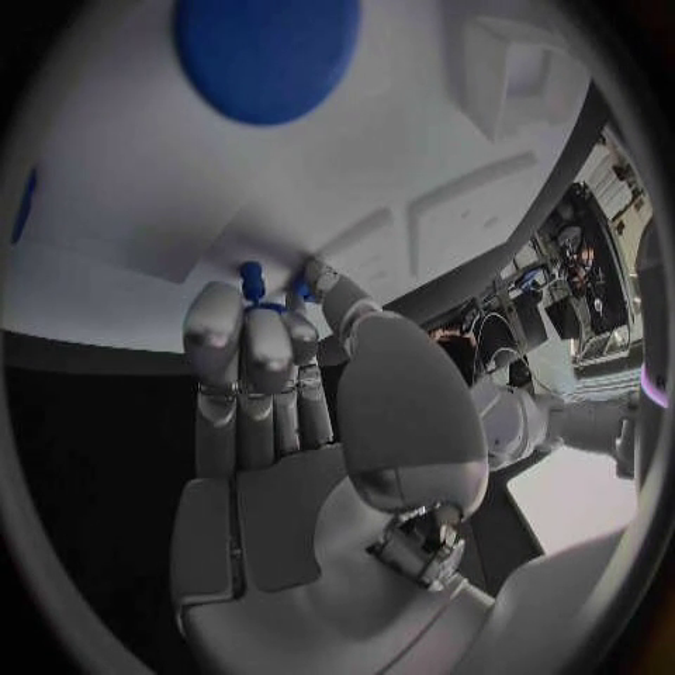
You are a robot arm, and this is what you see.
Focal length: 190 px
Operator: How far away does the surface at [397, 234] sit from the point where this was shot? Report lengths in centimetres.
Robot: About 12.5 cm
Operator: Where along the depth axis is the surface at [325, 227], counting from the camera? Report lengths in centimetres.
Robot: About 10.2 cm
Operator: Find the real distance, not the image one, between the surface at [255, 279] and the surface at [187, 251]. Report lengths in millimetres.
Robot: About 39 mm
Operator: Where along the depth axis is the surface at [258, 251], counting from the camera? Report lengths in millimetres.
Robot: About 98 mm
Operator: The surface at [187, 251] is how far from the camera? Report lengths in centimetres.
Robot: About 7.2 cm
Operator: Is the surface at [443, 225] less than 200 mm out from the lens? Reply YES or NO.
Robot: YES
